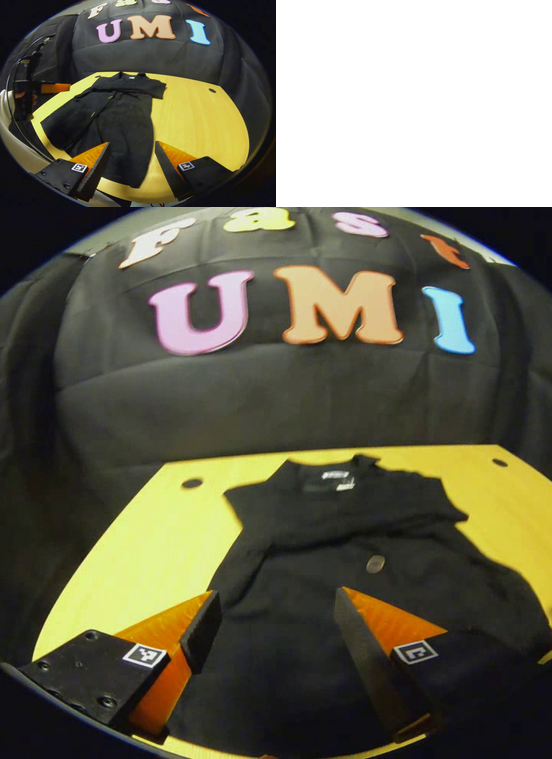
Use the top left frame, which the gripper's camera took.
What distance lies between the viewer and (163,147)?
4.57 inches

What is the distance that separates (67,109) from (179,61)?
77.9 cm

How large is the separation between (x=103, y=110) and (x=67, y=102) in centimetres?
21.7

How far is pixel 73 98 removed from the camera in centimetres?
36.6

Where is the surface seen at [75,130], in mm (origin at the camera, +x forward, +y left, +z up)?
(219, 181, -85)

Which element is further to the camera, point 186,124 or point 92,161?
point 186,124

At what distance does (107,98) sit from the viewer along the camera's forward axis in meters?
0.356

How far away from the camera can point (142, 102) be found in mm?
335

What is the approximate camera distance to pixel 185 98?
1.276 ft

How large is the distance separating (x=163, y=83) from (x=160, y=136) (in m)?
0.336

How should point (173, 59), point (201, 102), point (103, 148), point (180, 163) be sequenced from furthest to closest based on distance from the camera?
point (173, 59)
point (201, 102)
point (103, 148)
point (180, 163)

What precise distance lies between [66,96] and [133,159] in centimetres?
49.9

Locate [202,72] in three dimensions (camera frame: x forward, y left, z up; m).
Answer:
(0.583, -0.510, 0.291)

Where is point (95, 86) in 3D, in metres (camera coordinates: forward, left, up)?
(0.412, 0.199, 0.095)

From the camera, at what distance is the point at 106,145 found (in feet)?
0.400

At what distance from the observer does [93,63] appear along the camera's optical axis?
82.7cm

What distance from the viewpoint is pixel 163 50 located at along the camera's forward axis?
603 mm

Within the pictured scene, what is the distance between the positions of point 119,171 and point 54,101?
539 millimetres

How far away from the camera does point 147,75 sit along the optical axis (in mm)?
660

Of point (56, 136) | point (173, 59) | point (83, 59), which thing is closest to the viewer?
point (56, 136)

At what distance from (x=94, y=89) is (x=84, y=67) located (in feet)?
2.363

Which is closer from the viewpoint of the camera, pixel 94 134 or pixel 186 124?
pixel 94 134

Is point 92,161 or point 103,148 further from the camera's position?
point 103,148
